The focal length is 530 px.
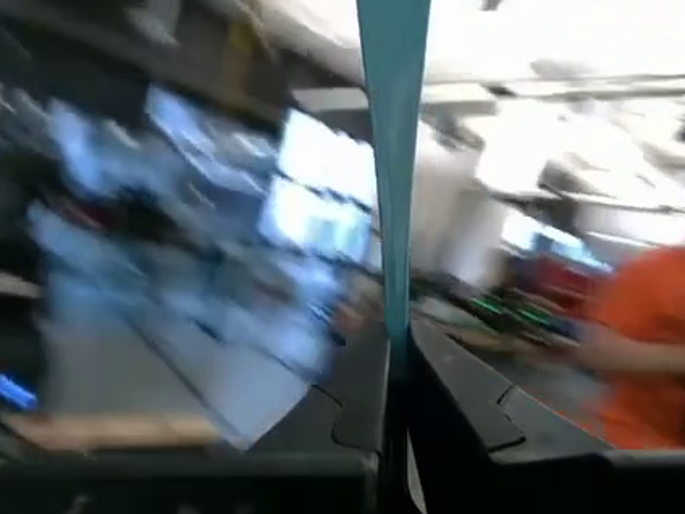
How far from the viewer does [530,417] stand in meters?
0.065

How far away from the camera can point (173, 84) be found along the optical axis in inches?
162.44

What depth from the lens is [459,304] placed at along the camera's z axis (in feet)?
13.077

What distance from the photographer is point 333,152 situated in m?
4.899

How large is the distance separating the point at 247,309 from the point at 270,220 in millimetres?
808

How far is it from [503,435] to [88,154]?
434.7 centimetres

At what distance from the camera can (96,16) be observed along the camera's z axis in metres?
3.790

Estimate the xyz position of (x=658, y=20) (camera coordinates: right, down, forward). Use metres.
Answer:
(2.093, -1.568, 3.381)

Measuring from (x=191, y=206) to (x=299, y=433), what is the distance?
445.6 centimetres

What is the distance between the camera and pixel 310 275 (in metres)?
4.903

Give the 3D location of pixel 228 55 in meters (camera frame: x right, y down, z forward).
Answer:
(-0.928, -1.642, 4.284)

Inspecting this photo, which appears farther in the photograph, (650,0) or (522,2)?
(522,2)

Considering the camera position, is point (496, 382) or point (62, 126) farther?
point (62, 126)

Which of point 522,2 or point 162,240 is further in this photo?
point 162,240

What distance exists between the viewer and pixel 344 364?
0.270 ft

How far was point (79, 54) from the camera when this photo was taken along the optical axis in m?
3.778

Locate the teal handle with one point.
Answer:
(391,270)

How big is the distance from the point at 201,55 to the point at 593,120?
327.7 centimetres
